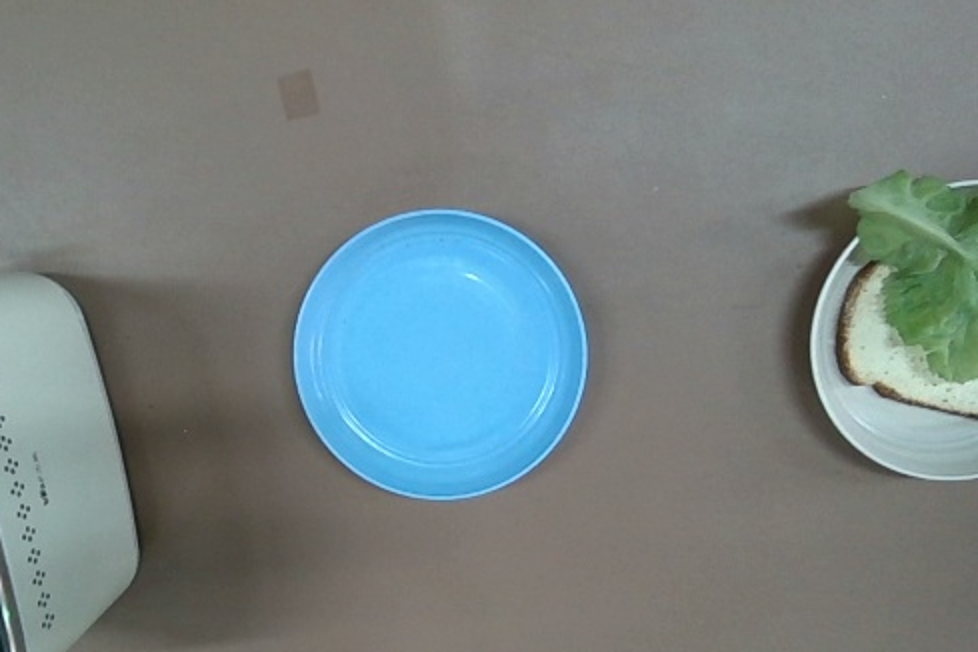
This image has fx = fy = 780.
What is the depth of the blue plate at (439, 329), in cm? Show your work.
Real span ≈ 19.9 cm
Edges: (295, 355), (587, 355)
Span in pixels = 587 - 295 = 292 px
Depth = focal length · real span / span in pixels = 780 · 19.9 / 292 = 53.2 cm
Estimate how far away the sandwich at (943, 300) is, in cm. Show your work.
Real span ≈ 14.4 cm
Edges: (933, 408), (955, 189)
Span in pixels = √((955 - 933)² + (408 - 189)²) = 220 px
Depth = focal length · real span / span in pixels = 780 · 14.4 / 220 = 51.1 cm
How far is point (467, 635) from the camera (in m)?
0.586
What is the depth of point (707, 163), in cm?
51.7
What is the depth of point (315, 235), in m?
0.539
